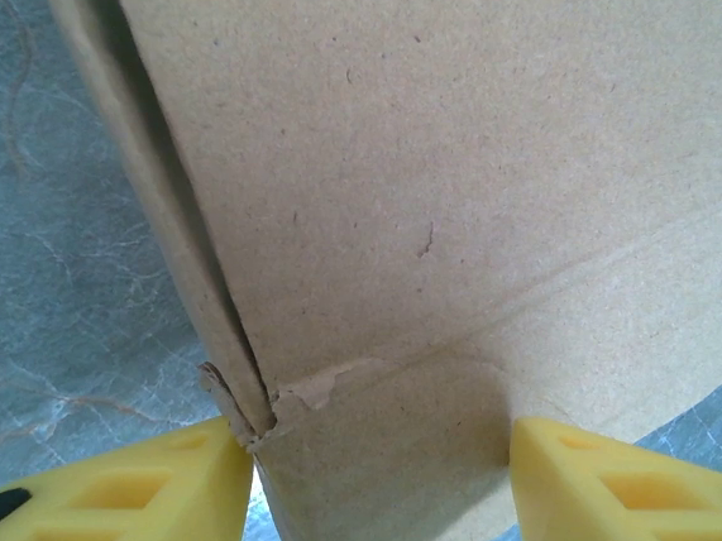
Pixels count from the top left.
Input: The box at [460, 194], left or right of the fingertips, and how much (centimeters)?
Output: 1.2 cm to the right or so.
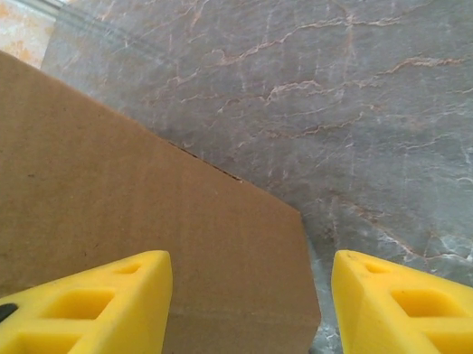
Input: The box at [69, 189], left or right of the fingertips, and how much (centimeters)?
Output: 5.1 cm to the left or so.
